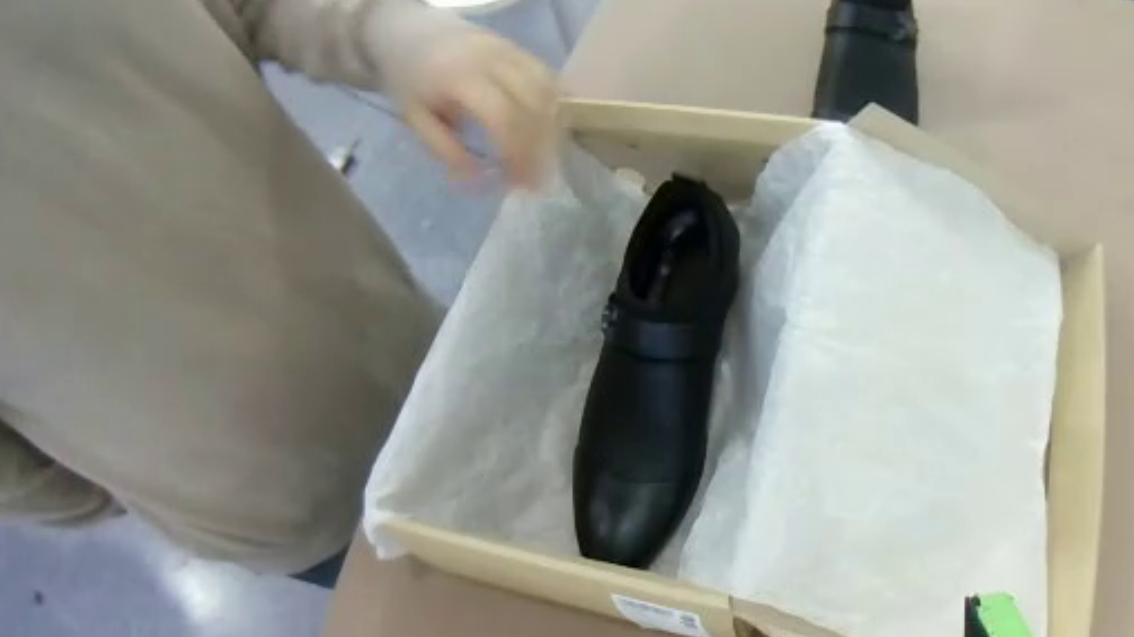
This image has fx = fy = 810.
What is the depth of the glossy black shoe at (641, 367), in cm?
52.4
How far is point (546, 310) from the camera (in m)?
0.551
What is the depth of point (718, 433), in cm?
53.8
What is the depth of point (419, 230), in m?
1.894
